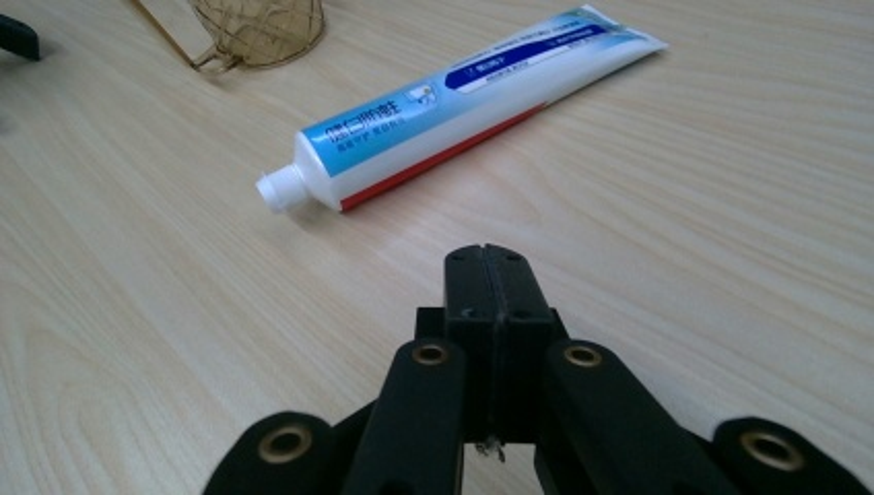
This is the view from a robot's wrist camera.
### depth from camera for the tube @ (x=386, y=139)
approximately 18.5 cm

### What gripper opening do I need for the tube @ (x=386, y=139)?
approximately 3.4 cm

